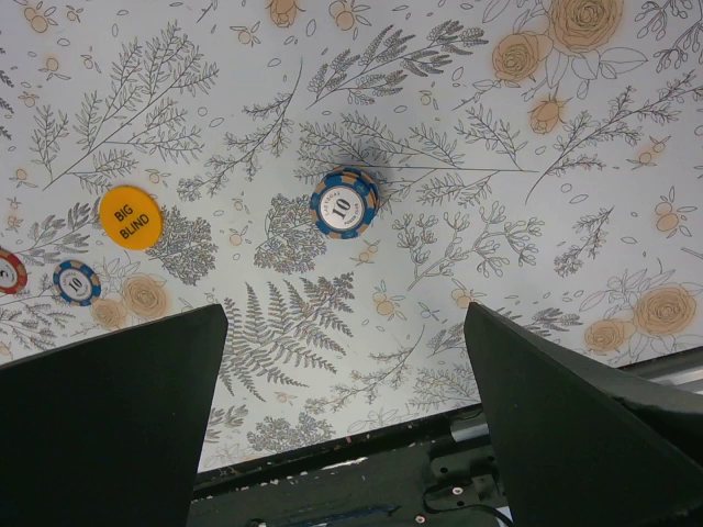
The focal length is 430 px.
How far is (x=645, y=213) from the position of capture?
27.6 cm

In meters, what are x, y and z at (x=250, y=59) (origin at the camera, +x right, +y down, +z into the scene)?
(-0.063, -0.131, 0.272)

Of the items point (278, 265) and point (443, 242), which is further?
point (278, 265)

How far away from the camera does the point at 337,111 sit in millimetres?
277

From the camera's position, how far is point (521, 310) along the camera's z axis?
311 millimetres

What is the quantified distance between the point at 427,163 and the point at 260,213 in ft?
0.400

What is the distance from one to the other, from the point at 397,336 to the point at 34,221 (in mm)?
298

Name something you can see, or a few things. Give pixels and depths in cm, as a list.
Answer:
- orange BIG BLIND button [131, 217]: 32.1 cm

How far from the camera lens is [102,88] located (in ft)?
0.953

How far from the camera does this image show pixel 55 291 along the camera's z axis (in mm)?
357

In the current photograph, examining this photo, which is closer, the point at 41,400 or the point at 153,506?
the point at 41,400

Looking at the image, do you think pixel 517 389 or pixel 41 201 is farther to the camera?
pixel 41 201

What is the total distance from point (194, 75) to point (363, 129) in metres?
0.116

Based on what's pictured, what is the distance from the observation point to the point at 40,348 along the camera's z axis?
1.252 feet

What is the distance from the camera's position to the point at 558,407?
8.8 cm

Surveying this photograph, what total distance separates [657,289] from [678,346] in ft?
0.164

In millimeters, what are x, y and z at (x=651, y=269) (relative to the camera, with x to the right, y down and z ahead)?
(205, 3, 288)

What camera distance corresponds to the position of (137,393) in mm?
100
